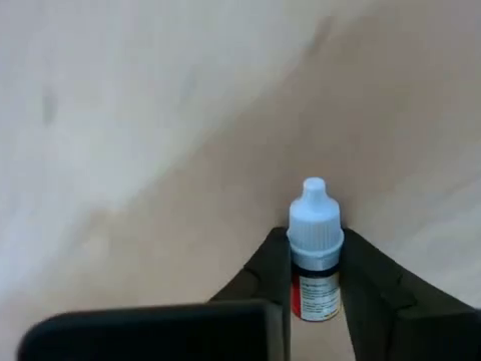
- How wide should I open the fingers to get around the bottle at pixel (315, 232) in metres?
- Roughly 0.014 meters.
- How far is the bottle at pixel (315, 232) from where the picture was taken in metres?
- It's 0.089 meters away.
